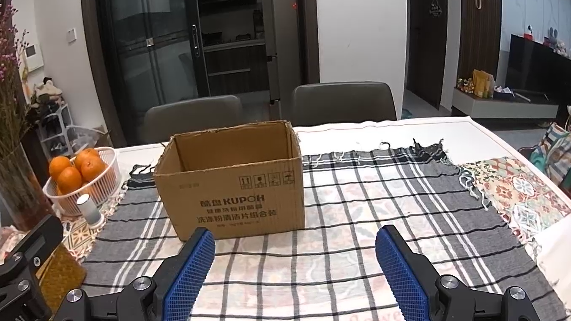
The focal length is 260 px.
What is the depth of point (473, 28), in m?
2.053
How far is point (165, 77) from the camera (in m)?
1.572
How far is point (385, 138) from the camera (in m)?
0.737
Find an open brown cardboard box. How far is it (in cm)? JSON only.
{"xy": [231, 182], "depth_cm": 37.8}
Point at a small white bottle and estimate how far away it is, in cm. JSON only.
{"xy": [89, 208], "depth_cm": 44.4}
